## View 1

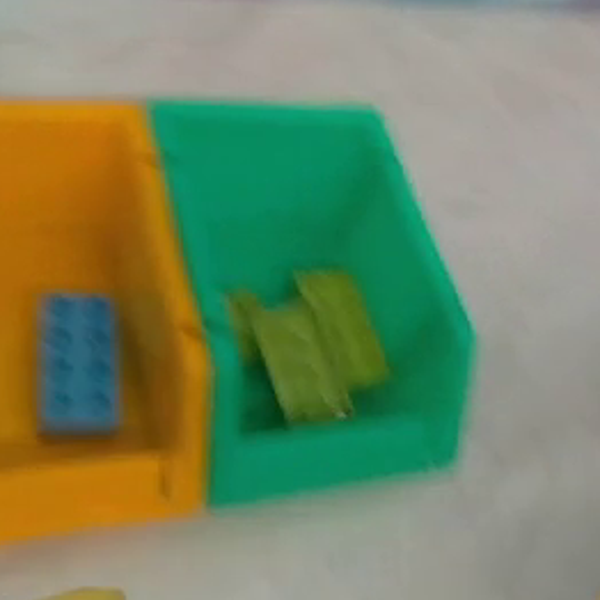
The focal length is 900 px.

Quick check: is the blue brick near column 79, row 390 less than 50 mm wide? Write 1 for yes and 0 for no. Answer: 1
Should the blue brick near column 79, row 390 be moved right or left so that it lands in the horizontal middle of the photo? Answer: right
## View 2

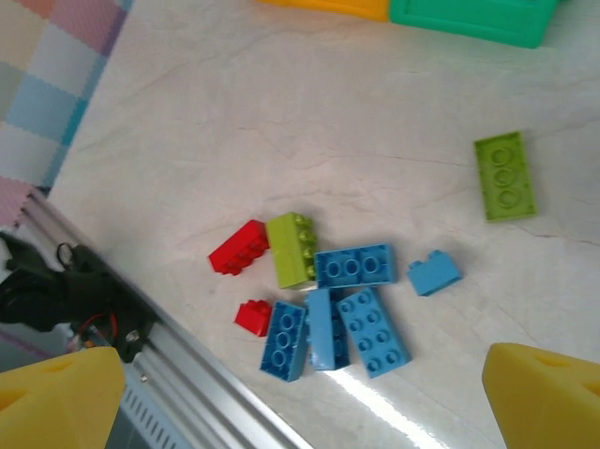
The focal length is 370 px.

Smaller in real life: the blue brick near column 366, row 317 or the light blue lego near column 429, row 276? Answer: the light blue lego
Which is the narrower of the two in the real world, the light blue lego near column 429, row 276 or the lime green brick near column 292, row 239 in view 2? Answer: the light blue lego
